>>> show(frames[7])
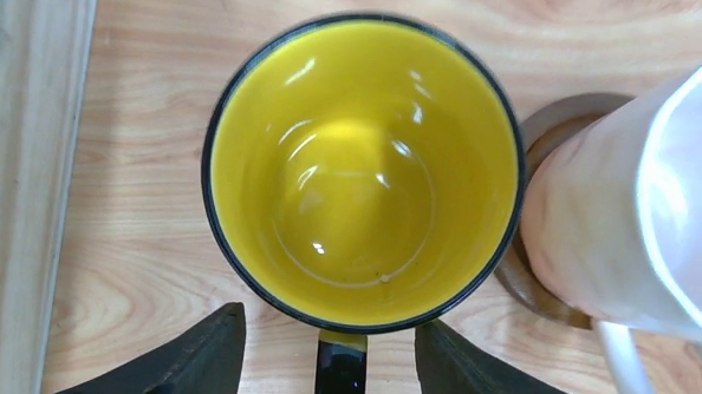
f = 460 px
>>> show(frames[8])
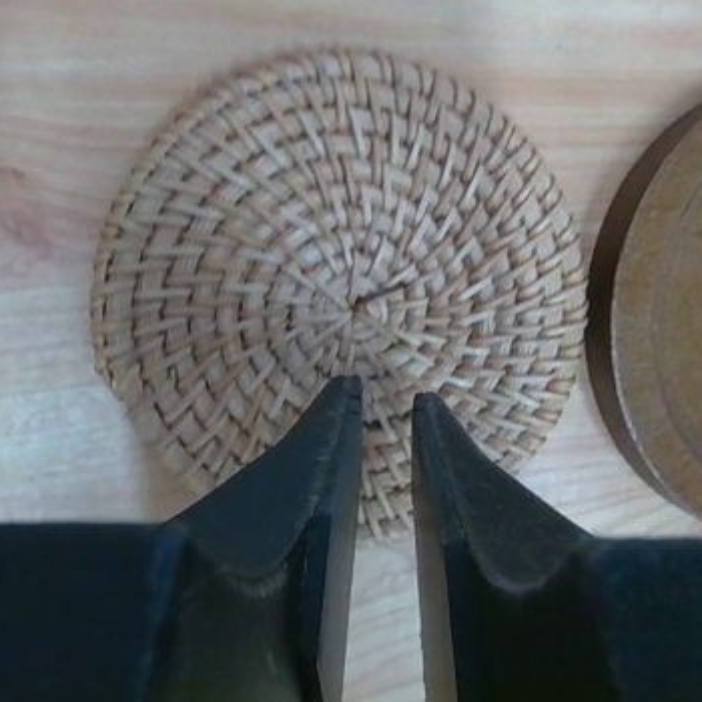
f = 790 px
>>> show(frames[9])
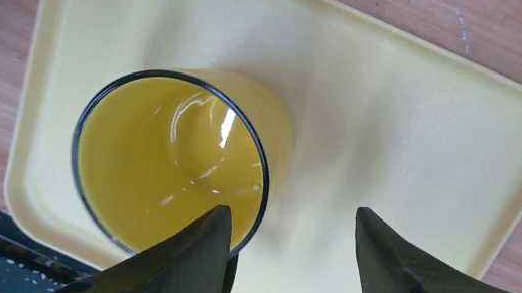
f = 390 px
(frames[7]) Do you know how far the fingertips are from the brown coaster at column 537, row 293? 11.1 cm
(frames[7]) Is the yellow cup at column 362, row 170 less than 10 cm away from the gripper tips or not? Yes
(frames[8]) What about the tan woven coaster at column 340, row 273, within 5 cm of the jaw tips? Yes
